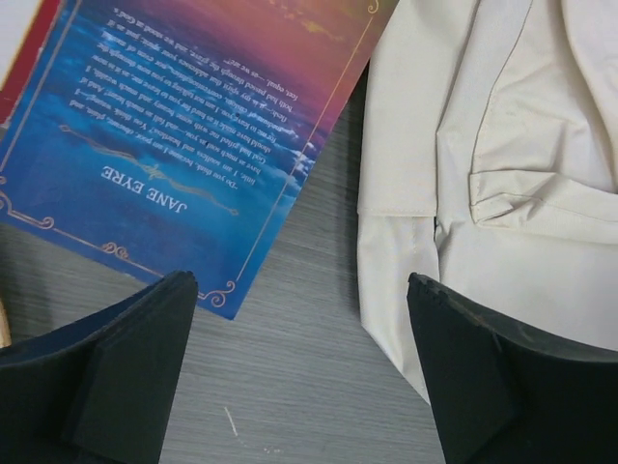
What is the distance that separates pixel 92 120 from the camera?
191 millimetres

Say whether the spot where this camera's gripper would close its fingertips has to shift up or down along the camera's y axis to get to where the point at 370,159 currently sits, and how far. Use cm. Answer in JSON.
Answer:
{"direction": "up", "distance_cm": 6.2}

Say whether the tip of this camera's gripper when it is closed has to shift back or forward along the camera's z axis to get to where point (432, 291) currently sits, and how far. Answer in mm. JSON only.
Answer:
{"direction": "back", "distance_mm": 28}

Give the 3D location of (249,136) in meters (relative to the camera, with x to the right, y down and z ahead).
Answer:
(-0.033, -0.052, 0.204)

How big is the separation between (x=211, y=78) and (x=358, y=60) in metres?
0.079

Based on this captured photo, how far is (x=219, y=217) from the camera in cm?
20.8

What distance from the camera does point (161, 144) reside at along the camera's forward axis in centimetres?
19.8

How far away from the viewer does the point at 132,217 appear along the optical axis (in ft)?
0.659

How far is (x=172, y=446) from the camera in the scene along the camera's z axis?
0.255 m

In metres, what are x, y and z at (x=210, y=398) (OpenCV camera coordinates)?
(-0.067, 0.111, 0.255)

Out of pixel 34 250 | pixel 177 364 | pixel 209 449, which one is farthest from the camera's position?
pixel 209 449

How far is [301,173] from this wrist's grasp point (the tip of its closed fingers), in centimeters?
8.0

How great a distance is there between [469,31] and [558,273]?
18.0 cm

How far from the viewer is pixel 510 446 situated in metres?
0.077

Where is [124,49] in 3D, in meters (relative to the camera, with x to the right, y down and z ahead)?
(-0.093, -0.092, 0.188)

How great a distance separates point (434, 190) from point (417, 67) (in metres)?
0.076

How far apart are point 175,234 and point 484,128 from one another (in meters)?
0.197

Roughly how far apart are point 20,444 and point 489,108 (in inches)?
10.11

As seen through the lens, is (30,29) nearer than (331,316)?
Yes

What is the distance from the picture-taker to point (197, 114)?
0.199m

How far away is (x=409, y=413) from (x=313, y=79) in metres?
0.247

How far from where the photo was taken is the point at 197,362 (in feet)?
0.817

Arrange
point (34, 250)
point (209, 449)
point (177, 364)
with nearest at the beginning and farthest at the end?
point (177, 364), point (34, 250), point (209, 449)

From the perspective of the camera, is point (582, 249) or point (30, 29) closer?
point (30, 29)

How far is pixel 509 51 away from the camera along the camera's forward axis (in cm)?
21.1

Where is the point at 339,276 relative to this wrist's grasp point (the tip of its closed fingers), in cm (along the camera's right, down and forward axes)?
(2.3, 1.1, 11.0)

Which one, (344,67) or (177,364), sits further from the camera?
(344,67)
